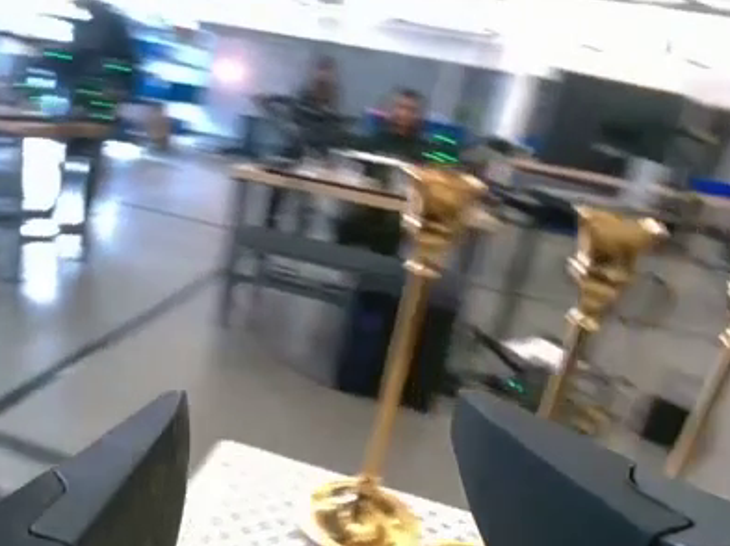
gripper move toward the gold candle stick holder near 361,524: 3.4 centimeters to the right, 16.0 centimeters down and 16.9 centimeters forward.
